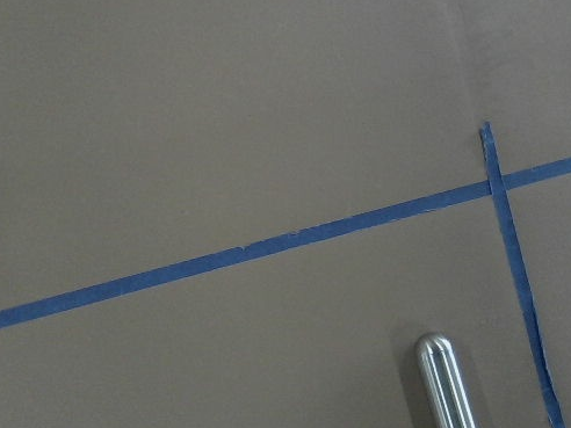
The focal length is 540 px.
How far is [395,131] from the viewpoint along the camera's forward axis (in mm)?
335

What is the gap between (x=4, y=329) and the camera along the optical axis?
1.047 ft

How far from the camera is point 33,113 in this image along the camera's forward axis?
0.319 metres

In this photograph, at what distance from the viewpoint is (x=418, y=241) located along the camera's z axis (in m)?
0.337

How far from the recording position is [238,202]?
329mm

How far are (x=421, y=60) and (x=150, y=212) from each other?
19.3cm

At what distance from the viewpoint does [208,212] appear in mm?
327

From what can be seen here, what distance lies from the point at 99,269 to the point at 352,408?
17.5cm

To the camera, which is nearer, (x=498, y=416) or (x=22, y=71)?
(x=22, y=71)

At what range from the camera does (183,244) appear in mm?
326

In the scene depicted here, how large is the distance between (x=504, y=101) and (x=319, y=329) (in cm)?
18.7

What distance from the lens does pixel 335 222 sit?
0.333 m

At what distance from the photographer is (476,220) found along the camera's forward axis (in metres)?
0.340

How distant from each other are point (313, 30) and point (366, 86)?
47 mm

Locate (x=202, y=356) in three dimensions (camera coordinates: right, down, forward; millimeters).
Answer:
(-50, 85, 328)

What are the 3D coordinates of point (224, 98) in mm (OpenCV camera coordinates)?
(-37, -70, 327)

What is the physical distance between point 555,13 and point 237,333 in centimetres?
28.9

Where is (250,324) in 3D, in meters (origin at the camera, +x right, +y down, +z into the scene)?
(-0.021, 0.067, 0.330)

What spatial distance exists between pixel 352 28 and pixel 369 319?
0.597ft
